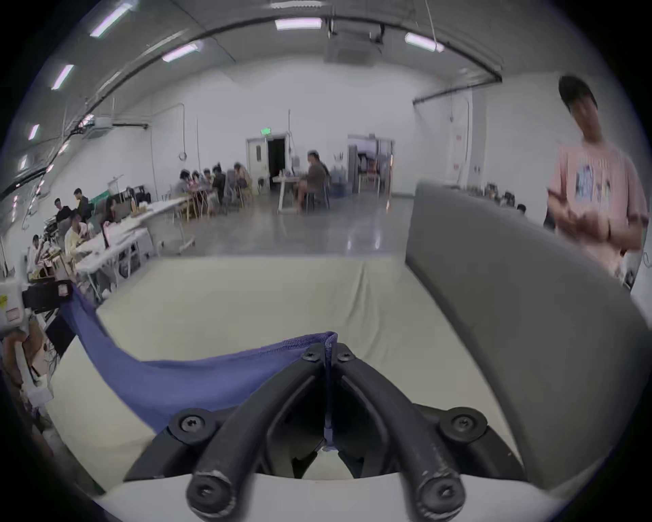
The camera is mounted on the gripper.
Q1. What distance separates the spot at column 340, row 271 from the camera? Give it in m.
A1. ~1.126 meters

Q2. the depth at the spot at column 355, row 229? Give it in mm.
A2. ~3483 millimeters

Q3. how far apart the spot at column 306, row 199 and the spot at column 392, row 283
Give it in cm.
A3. ~356.5 centimeters

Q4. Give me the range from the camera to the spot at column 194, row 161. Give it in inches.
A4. ~214.5 inches

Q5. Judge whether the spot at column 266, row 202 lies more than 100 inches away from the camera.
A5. yes

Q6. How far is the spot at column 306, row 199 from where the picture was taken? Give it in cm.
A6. ~414.9 centimeters

